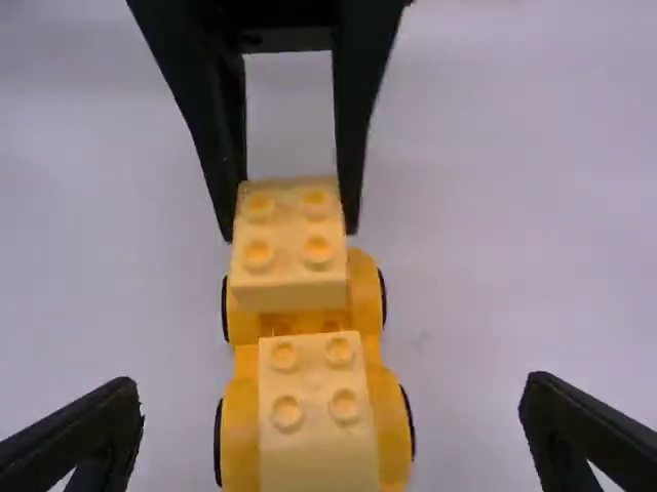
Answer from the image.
From the fingertips, the distance to the yellow car near (239, 429) comes to 4 cm.
